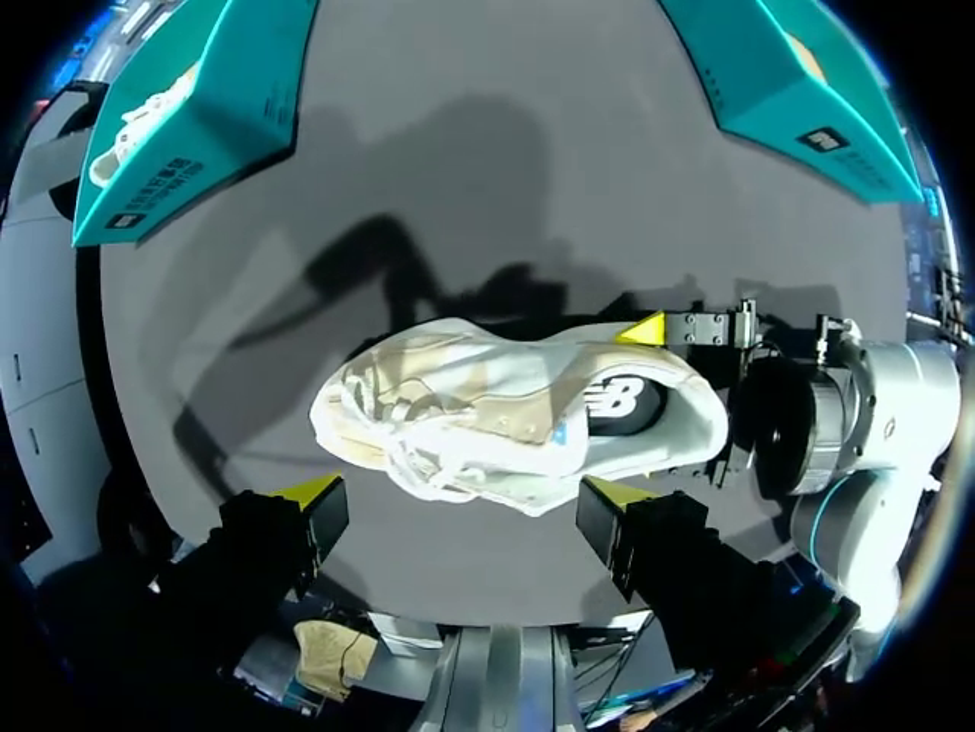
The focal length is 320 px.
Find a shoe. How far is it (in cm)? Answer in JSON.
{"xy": [505, 420], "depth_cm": 16.3}
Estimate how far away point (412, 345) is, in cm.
21.6
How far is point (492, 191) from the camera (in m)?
0.22
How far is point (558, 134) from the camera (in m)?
0.20
